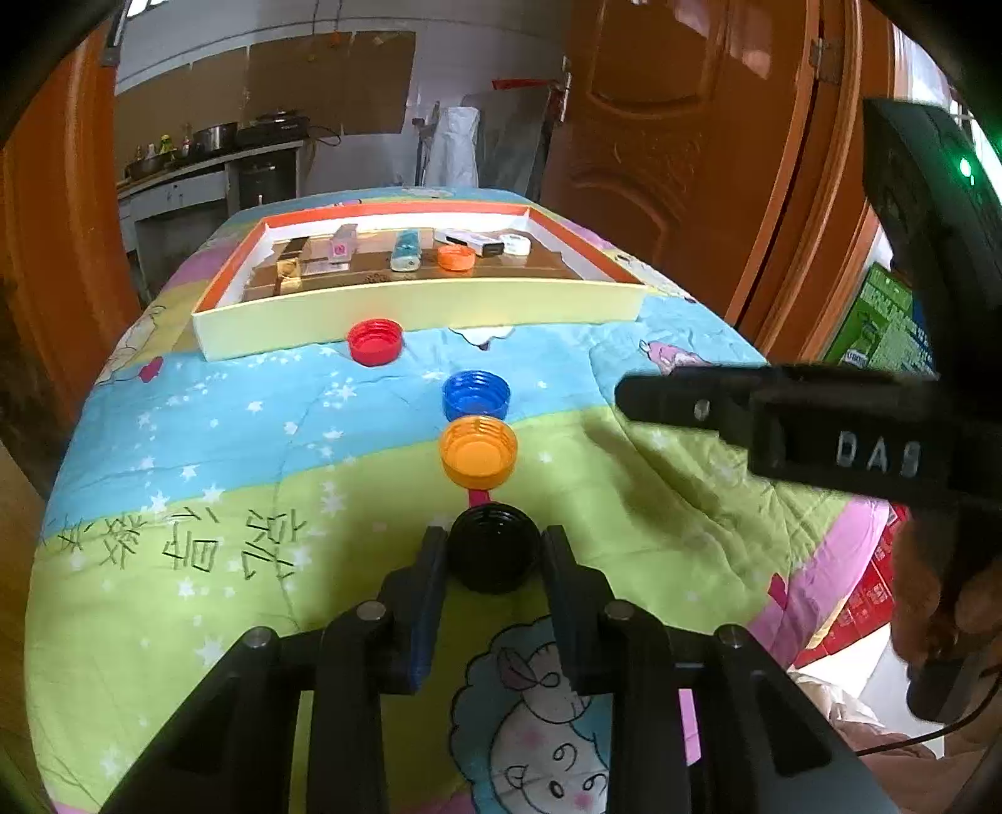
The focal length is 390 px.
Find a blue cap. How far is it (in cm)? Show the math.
Pixel: (476, 395)
Edges: (442, 397), (510, 394)
Apparent span = sqrt((510 - 442)**2 + (397 - 394)**2) = 68 px
True span ~ 3.1 cm
Distance from the camera = focal length * true span / apparent span = 390 * 3.1 / 68 = 17.8 cm
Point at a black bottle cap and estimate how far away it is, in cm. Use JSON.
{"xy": [493, 546], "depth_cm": 11.5}
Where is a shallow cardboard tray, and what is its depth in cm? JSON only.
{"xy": [414, 307], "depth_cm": 20.6}
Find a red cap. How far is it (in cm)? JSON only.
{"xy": [374, 342], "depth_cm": 20.0}
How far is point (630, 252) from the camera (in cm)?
77.1
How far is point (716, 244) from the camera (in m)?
0.541
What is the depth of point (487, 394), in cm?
17.9
